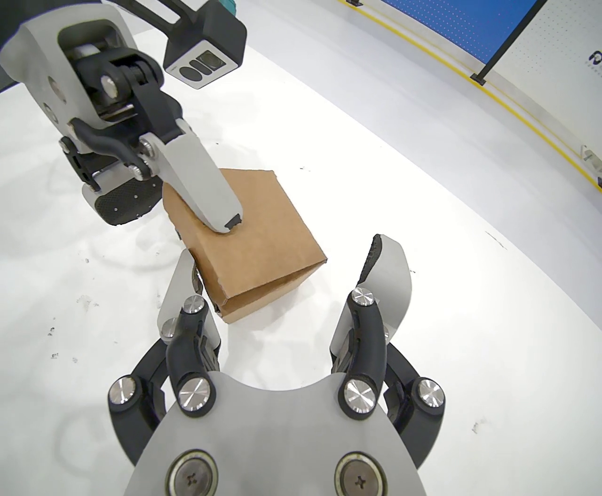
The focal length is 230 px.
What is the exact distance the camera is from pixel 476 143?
4.492ft

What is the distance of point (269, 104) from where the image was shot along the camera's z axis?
31.9 cm

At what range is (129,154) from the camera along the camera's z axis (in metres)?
0.100

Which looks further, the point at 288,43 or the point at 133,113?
the point at 288,43

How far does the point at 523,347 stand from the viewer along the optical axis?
9.09 inches

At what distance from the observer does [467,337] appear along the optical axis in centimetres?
22.9

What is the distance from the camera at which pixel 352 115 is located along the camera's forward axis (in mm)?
1268

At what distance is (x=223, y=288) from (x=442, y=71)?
8.106 feet

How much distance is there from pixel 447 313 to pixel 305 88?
36.7cm

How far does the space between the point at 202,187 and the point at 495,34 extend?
2.698m

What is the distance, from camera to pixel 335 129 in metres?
0.318

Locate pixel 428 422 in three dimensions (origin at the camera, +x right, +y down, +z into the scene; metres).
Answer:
(0.042, 0.052, 0.061)

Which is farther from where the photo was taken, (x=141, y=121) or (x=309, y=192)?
(x=309, y=192)

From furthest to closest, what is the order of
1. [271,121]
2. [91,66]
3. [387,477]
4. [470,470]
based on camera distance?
1. [271,121]
2. [470,470]
3. [91,66]
4. [387,477]

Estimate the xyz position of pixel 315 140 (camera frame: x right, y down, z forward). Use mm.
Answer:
(41, -142, 305)

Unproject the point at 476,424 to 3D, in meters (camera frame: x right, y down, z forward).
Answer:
(0.187, 0.174, 0.197)

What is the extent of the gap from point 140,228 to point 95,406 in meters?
0.157

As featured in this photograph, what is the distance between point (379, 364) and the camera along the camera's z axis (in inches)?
2.54

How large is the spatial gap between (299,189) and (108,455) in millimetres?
293

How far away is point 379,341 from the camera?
0.069 metres

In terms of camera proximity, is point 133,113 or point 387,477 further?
point 133,113

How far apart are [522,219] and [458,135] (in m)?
0.637

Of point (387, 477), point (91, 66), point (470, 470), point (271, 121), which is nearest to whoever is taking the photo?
point (387, 477)
